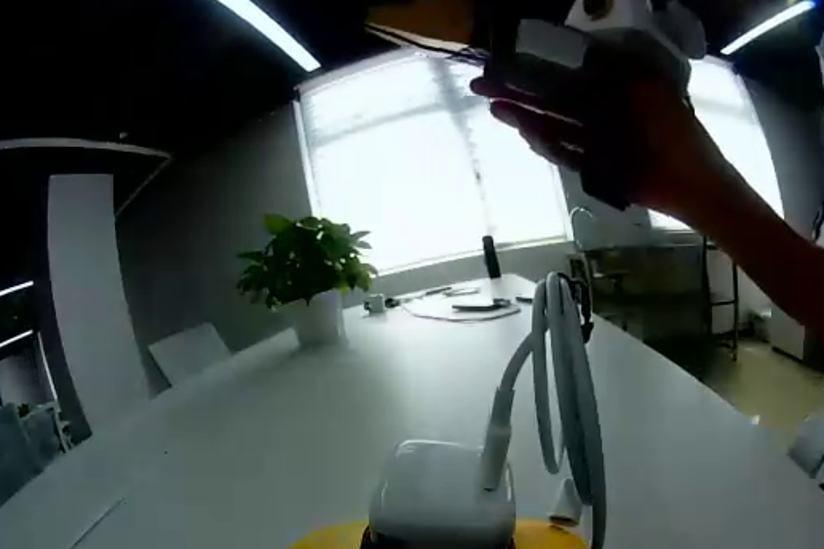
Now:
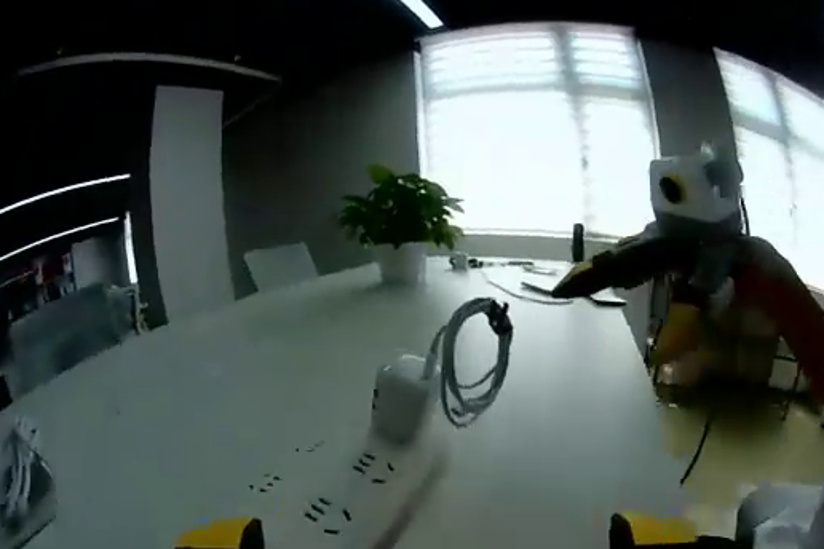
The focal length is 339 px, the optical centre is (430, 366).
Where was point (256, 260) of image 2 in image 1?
[164, 352]
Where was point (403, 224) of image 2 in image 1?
[309, 274]
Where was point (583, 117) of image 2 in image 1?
[468, 131]
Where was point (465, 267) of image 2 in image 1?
[382, 309]
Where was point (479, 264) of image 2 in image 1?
[396, 302]
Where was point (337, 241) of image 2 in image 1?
[242, 314]
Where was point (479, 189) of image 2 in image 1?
[379, 224]
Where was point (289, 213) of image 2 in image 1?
[192, 295]
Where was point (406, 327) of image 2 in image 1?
[345, 389]
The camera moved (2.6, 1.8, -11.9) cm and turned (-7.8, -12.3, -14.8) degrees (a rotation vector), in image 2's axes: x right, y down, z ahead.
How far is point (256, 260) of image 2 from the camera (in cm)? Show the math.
Match in image 1: (164, 352)
Lens distortion: too large to triangulate
Depth ~ 132.5 cm
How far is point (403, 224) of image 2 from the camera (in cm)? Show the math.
Match in image 1: (309, 274)
Lens distortion: too large to triangulate
Depth ~ 86.5 cm
